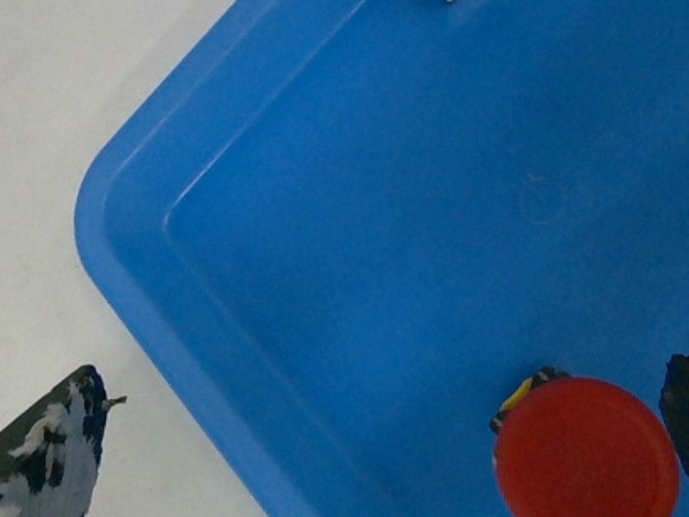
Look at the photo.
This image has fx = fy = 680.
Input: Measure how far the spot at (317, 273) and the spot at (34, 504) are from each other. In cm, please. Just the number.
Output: 17.8
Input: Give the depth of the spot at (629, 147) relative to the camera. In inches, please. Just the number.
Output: 9.0
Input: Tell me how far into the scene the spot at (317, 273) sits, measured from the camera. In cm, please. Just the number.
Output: 25.5
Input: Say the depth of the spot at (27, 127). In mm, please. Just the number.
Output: 313
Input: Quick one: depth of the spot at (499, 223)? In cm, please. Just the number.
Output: 23.8
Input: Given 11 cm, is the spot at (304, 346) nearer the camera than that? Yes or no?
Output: No
